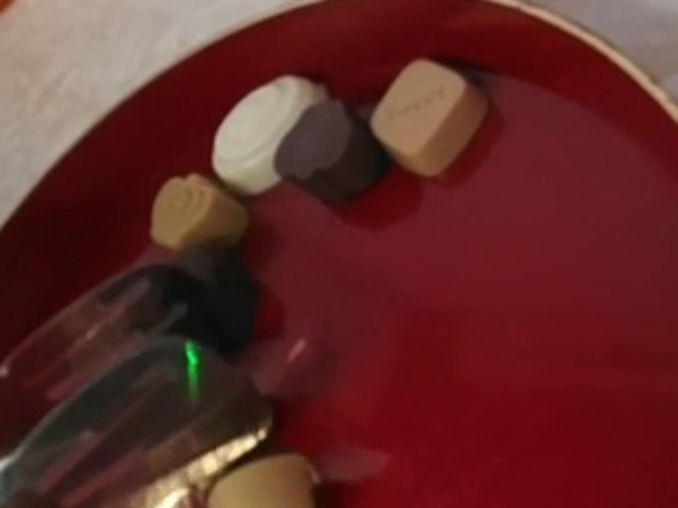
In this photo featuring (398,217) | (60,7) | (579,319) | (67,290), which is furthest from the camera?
(60,7)

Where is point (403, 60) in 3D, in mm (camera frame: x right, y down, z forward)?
(17, -52, 298)

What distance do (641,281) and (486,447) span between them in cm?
4.7

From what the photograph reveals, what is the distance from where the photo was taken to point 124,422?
10.19 inches

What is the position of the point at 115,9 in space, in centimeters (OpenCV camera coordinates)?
(-8.8, -9.5, 43.3)

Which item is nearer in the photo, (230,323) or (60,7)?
(230,323)

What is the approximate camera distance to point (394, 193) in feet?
0.93

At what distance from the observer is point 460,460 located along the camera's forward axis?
237mm

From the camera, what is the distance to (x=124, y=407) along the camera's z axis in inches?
10.19

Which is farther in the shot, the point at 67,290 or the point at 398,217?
the point at 67,290

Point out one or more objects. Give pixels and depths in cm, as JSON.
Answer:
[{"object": "chocolate", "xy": [429, 113], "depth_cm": 27.3}]

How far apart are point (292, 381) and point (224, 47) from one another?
10.2cm

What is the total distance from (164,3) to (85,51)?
0.149 feet

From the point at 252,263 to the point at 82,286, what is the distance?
80 mm

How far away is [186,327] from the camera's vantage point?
0.29 metres

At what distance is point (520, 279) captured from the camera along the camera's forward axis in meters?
0.25

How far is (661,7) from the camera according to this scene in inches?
10.07

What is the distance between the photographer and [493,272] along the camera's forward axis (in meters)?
0.25
